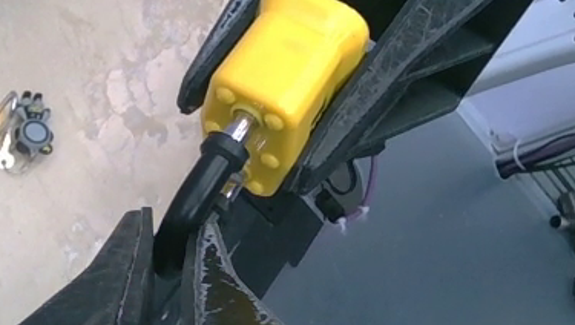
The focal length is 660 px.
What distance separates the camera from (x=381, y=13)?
21.6cm

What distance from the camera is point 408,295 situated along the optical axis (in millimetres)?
747

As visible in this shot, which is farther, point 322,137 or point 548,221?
point 548,221

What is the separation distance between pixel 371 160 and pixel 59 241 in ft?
1.129

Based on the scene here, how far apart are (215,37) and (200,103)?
19 millimetres

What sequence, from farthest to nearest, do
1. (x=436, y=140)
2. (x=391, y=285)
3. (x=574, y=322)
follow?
(x=574, y=322) → (x=436, y=140) → (x=391, y=285)

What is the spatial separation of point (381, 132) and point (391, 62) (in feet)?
0.111

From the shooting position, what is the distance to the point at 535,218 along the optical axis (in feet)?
3.109

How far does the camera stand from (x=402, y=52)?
0.165 meters

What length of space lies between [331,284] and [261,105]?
0.557 meters

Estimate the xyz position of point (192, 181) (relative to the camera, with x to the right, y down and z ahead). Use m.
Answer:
(-0.020, 0.004, 0.139)

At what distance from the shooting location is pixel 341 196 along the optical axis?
71.1 centimetres

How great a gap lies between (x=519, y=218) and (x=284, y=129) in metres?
0.837

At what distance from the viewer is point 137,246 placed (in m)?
0.117

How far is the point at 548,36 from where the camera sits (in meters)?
0.536

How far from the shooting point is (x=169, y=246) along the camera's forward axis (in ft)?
0.428

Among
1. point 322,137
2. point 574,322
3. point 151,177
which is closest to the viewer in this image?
point 322,137

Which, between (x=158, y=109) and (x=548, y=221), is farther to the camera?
(x=548, y=221)

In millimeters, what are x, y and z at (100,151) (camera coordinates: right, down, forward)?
(-166, -10, 568)

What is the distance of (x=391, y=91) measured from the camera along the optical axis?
172 mm

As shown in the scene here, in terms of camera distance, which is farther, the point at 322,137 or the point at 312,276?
the point at 312,276

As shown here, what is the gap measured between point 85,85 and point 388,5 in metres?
0.421

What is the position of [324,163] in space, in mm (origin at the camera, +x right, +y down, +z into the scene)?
(9, 0, 167)
